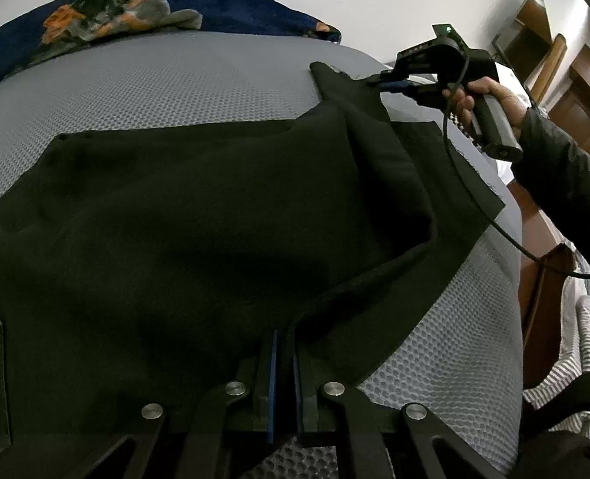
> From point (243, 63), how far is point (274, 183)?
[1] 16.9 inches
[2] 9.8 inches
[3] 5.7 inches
2
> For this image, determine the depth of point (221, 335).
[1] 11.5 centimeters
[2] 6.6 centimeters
1
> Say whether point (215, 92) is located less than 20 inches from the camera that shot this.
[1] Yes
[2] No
1
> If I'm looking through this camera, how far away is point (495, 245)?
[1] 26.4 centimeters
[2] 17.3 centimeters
1
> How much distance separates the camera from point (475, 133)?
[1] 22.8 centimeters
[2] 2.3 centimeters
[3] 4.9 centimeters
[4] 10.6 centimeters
1
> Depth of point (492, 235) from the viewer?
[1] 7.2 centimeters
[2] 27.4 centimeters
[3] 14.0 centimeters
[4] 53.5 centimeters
2
